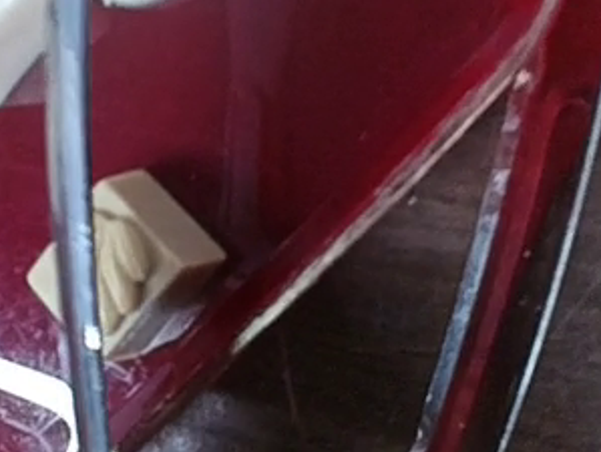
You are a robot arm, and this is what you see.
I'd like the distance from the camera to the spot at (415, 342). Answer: 0.103 m
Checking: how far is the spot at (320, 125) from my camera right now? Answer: 0.104 m
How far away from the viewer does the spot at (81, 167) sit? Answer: 0.069 m
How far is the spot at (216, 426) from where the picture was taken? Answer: 0.110 m
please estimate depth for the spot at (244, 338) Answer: 0.087 m
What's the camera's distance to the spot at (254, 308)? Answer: 0.089 m
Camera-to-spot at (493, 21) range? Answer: 0.097 m
